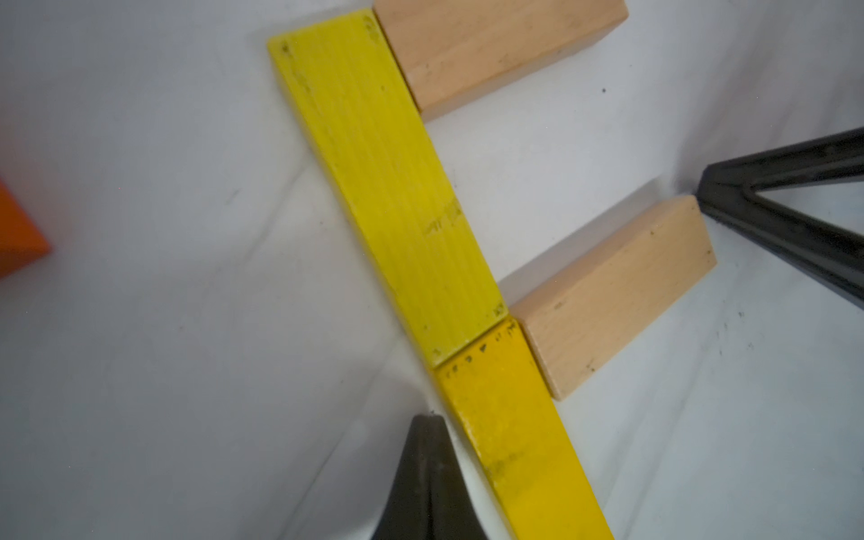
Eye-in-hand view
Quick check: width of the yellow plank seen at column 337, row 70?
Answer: Just about 27 millimeters.
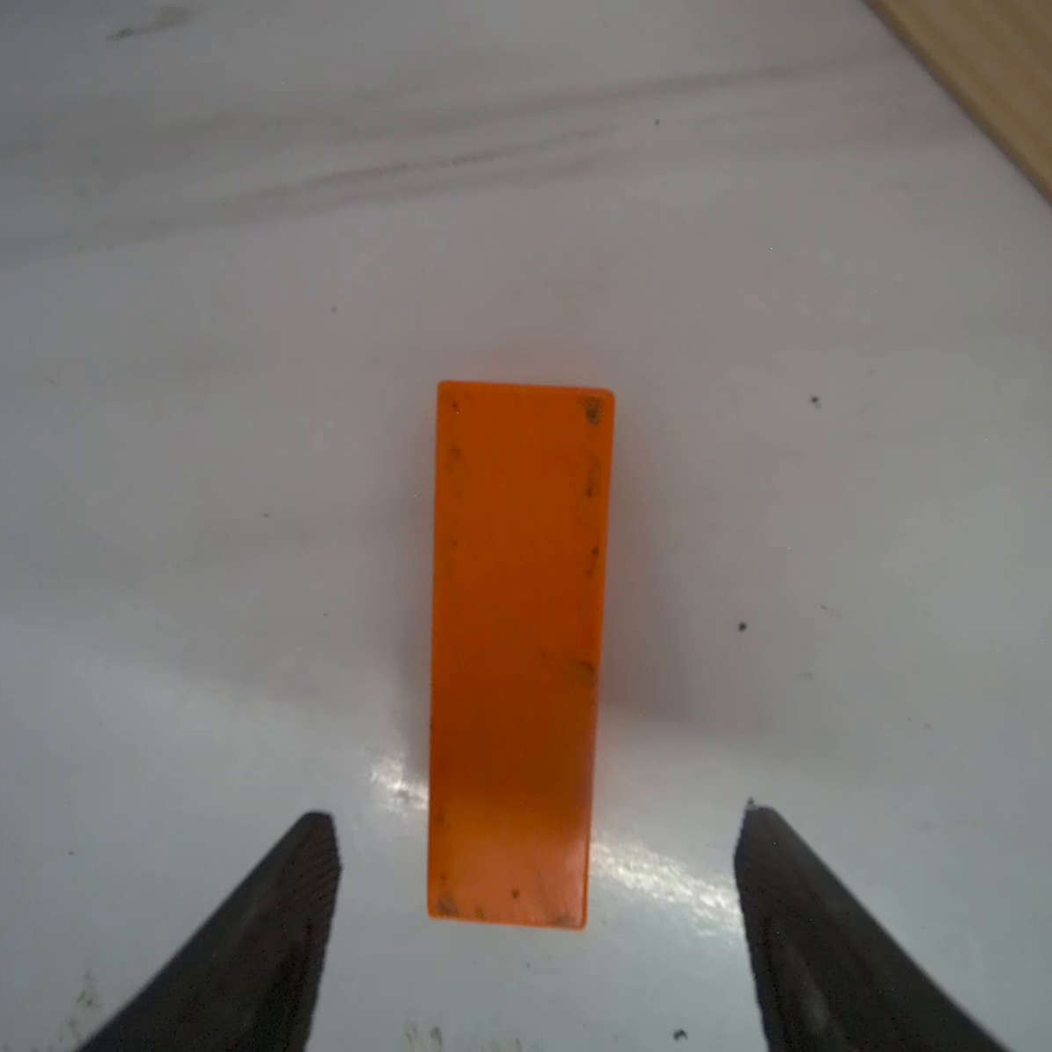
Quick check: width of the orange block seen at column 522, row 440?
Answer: Just about 28 millimeters.
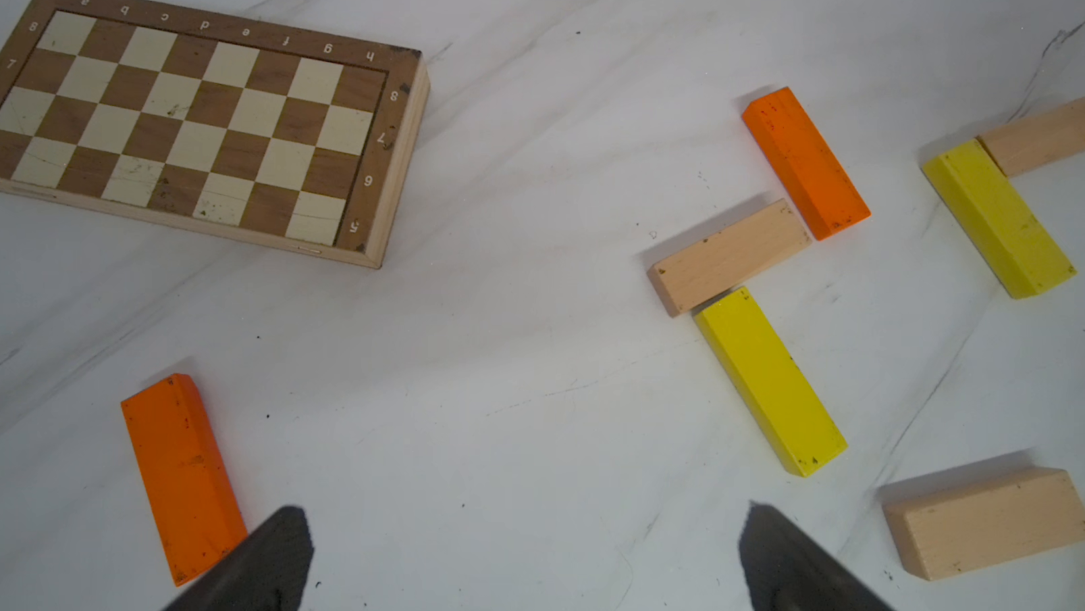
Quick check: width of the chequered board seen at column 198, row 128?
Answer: Just about 101 millimeters.
